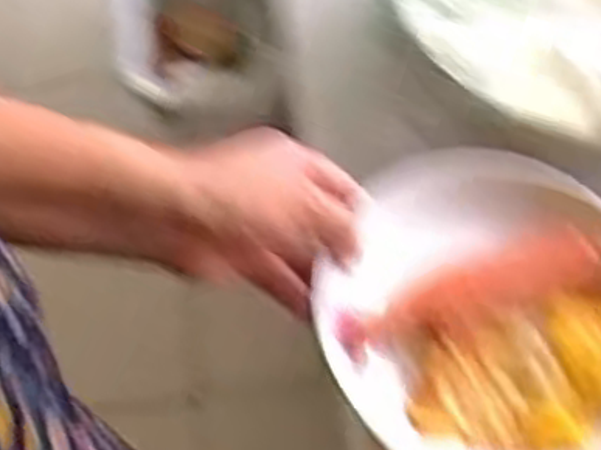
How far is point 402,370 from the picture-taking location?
1.714 feet

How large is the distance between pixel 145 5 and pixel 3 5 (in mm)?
793

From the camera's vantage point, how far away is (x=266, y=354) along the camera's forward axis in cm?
125.6

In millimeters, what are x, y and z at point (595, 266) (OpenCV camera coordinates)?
(150, 21, 531)

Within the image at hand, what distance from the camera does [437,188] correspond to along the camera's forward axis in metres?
0.561

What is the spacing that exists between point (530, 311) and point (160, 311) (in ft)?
2.630

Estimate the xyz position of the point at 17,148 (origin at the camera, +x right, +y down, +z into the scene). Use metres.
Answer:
(-0.130, -0.035, 0.472)

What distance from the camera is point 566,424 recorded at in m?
0.507

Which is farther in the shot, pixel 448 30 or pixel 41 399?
pixel 448 30

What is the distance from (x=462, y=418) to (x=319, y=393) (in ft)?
2.447

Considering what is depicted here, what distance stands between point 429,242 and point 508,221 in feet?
0.142

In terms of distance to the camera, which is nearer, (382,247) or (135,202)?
(135,202)

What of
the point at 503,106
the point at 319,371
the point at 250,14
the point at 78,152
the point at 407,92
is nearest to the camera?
the point at 78,152

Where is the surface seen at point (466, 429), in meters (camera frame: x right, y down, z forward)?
(0.081, 0.100, 0.512)

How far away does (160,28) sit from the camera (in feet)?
3.190

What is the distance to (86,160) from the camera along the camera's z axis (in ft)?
1.545

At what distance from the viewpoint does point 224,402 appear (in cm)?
128.9

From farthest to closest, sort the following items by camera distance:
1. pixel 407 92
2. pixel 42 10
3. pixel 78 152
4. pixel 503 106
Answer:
1. pixel 42 10
2. pixel 407 92
3. pixel 503 106
4. pixel 78 152

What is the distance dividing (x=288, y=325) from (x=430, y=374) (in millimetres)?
712

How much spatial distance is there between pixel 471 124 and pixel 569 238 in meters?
0.148

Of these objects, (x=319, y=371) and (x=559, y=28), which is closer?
(x=559, y=28)

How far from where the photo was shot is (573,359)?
51.9 centimetres

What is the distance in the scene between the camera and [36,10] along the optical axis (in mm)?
1636
